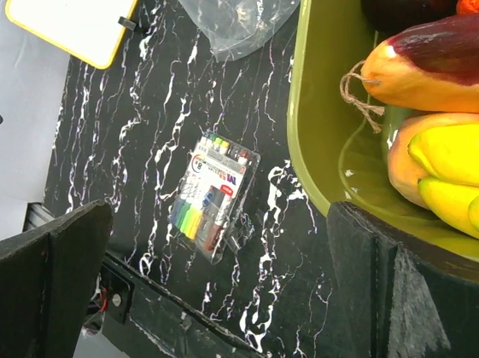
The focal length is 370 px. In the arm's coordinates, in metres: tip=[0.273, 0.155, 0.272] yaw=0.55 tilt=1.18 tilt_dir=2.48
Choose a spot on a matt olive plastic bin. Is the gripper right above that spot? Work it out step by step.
Matt olive plastic bin: at (335, 147)
Going straight down, the gripper lands at: (401, 215)
Offset right in the image ≈ -0.007 m
Offset up in the image ≈ 0.046 m
Image right, in the arm's axes = (cos(yaw), sin(yaw)) = (cos(0.55), sin(0.55)) = (0.853, 0.523)
Image up, in the arm's axes = (-sin(yaw), cos(yaw)) = (-0.523, 0.853)
Move = offset right × image right + offset up × image up = -0.007 × (0.853, 0.523) + 0.046 × (-0.523, 0.853) = (-0.030, 0.036) m
Goal = tip + move = (0.273, 0.155) + (-0.030, 0.036) = (0.243, 0.191) m
Length of the move = √((-0.030)² + 0.036²) = 0.047 m
Lined up (within 0.02 m)? 0.047 ≥ 0.02, so no
